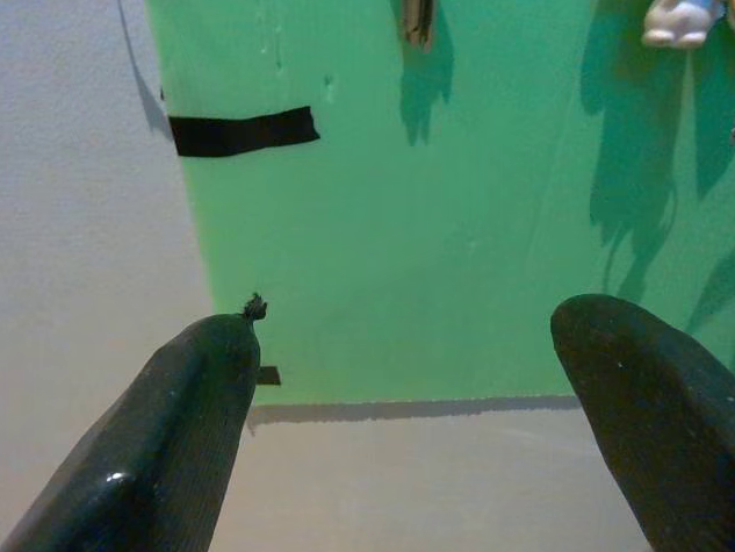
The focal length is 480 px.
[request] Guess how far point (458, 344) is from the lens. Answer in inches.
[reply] About 11.0 inches from the camera.
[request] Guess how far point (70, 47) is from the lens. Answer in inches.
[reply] About 7.4 inches from the camera.
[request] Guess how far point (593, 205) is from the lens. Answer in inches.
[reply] About 9.1 inches from the camera.
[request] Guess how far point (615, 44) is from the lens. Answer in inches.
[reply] About 7.5 inches from the camera.
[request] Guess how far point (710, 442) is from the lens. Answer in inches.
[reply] About 2.4 inches from the camera.
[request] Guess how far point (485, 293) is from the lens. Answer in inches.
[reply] About 10.2 inches from the camera.
